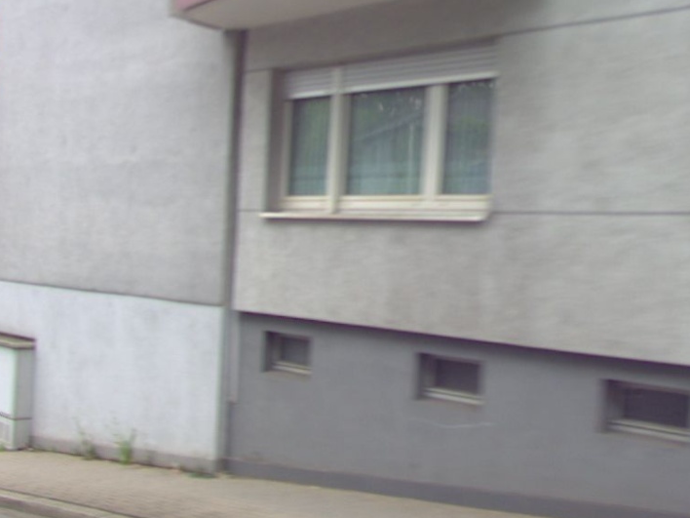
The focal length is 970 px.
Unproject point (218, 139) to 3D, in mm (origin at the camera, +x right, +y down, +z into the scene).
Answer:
(-1270, -1182, 10454)

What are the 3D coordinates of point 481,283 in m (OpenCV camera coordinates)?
(1.10, 0.19, 7.71)

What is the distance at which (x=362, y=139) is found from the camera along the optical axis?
931 centimetres

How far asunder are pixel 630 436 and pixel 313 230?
12.6ft

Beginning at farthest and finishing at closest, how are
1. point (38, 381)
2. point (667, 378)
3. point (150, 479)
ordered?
point (38, 381) > point (150, 479) > point (667, 378)

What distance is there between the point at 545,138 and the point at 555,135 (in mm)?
86

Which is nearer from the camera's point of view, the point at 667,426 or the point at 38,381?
the point at 667,426

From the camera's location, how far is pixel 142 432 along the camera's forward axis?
37.5 ft

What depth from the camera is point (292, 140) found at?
10.0m

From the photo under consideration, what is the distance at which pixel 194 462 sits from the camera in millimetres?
10567

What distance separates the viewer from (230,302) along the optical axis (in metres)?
10.3

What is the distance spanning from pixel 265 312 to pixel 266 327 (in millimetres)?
138

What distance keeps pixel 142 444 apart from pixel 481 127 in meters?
5.66

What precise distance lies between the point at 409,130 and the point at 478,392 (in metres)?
2.41

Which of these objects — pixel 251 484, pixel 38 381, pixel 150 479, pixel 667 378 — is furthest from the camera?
pixel 38 381

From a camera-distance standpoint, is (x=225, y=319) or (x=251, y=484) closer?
(x=251, y=484)

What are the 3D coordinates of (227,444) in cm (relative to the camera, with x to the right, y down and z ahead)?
(-121, 189, 1033)

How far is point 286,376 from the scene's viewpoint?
972 cm

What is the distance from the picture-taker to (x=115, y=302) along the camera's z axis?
472 inches

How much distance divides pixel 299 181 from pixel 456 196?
7.52 feet

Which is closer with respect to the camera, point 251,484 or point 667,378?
point 667,378

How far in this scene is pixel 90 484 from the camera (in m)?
10.2

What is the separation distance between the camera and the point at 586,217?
22.9ft
